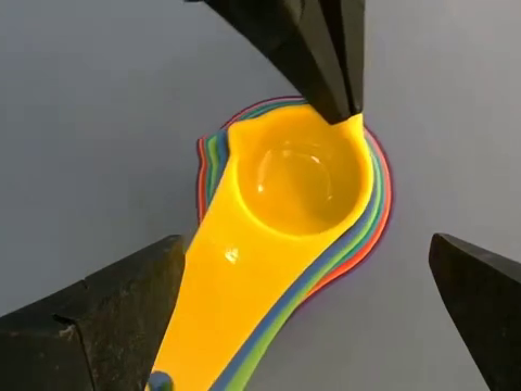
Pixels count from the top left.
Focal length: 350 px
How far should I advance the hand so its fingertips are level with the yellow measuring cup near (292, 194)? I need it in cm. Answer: Approximately 3.4 cm.
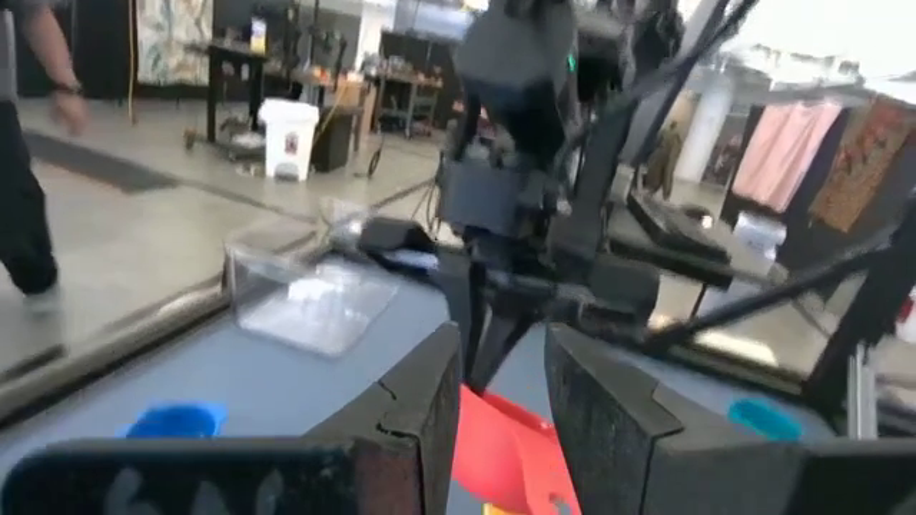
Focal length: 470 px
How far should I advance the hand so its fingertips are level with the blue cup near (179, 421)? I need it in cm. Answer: Approximately 18.7 cm.
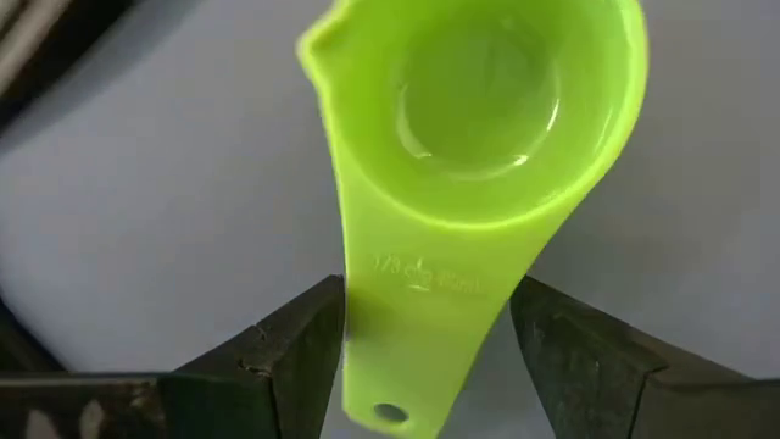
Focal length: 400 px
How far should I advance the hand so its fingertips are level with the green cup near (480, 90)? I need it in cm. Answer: Approximately 1.7 cm.
